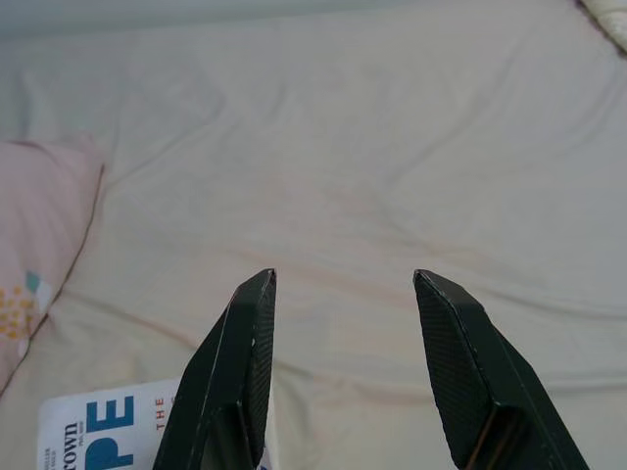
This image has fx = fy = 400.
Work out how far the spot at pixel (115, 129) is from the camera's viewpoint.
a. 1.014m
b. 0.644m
b
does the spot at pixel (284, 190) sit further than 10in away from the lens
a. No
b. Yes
b
